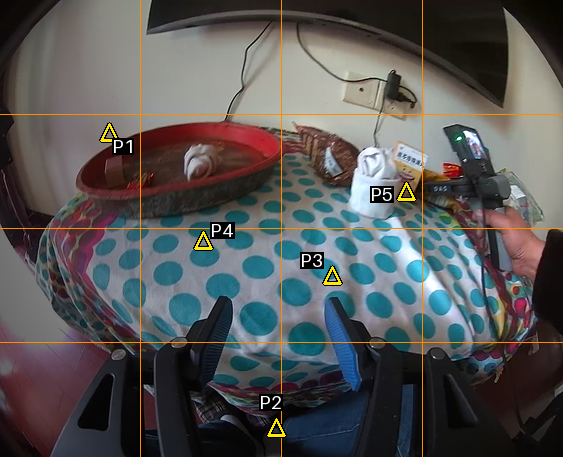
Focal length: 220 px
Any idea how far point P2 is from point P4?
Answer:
55.3 cm
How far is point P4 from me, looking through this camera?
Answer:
18.4 cm
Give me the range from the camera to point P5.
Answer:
28.9 cm
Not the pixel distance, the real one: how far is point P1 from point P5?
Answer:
93.0 cm
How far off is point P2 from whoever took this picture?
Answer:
41.8 cm
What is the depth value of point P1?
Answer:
54.4 cm
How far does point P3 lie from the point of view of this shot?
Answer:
17.0 cm
